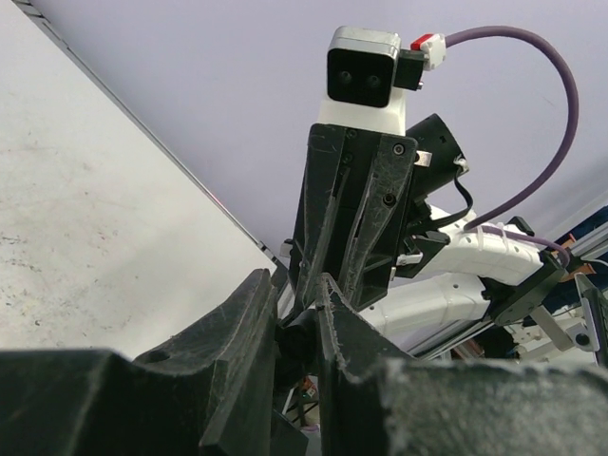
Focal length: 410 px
[INFO] depth difference (the spot at pixel (171, 93) farther than the spot at pixel (403, 27)): 12.6 cm
[INFO] foreground pick, the spot at pixel (594, 188) vs the spot at pixel (314, 163): the spot at pixel (314, 163)
[INFO] the spot at pixel (403, 27)–the spot at pixel (594, 188) distance: 43.6 cm
[INFO] distance from camera to the spot at pixel (471, 26): 65.8 cm
[INFO] the spot at pixel (90, 234) distance from viewpoint: 51.8 cm
[INFO] range to the spot at pixel (471, 271): 46.5 cm
